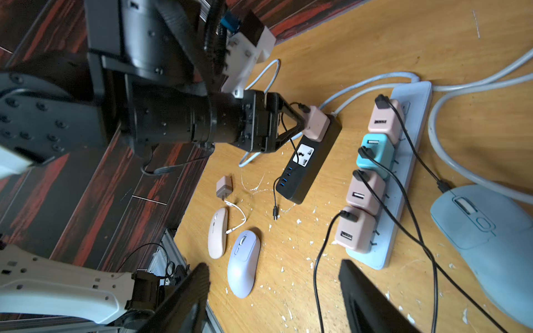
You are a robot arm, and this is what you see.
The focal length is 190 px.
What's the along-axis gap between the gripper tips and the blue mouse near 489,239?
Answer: 5.2 cm.
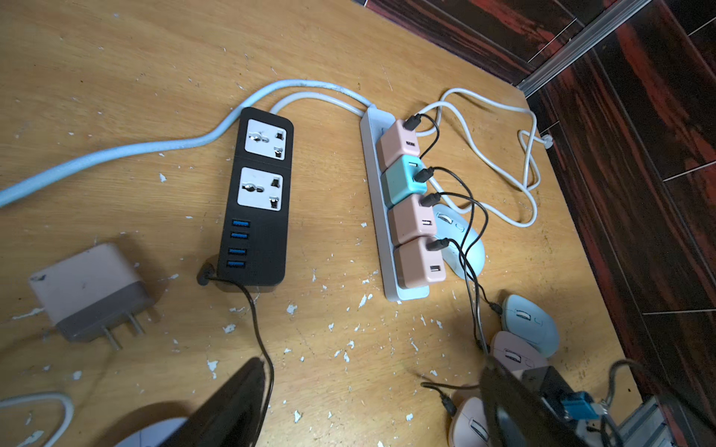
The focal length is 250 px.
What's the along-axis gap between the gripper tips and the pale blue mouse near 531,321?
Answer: 18.5 cm.
